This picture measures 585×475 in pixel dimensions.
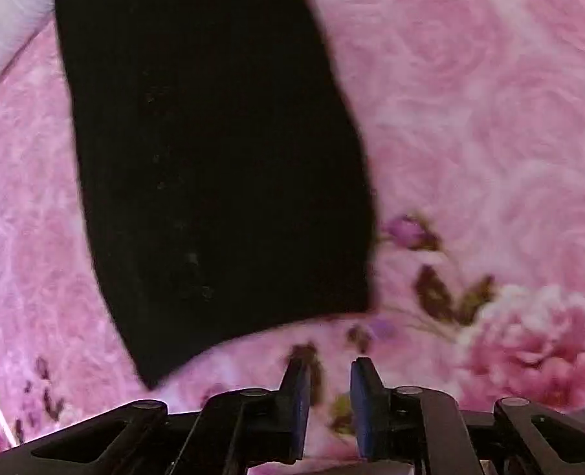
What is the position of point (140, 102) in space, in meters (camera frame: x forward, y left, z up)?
(0.591, 0.200, 0.177)

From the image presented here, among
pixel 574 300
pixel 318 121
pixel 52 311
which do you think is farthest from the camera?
pixel 52 311

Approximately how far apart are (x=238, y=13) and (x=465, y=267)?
1.253ft

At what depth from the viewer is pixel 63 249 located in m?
0.681

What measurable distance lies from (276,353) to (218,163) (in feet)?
0.691

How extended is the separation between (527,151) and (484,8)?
0.486 ft

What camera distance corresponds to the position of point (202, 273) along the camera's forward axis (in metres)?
0.514

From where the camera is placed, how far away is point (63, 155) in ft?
2.290

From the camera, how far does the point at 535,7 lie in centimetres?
36.5

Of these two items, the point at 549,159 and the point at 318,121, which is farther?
the point at 318,121

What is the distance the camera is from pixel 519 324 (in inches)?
14.05

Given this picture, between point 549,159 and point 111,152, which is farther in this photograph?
point 111,152

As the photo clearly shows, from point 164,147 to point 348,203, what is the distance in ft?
0.831

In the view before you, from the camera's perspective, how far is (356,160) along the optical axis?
17.15 inches

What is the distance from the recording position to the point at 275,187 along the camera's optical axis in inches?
18.65

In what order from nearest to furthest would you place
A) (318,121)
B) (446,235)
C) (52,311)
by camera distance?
(446,235) → (318,121) → (52,311)

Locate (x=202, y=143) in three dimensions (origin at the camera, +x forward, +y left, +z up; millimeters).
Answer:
(528, 101, 106)

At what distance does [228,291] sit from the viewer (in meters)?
0.495

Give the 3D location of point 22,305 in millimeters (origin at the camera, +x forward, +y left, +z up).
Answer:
(742, 475, -115)

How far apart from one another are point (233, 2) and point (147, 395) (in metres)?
0.493

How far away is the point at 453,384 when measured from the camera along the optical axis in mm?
380

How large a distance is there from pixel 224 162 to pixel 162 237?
119 millimetres

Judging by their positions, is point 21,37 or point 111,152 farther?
point 21,37
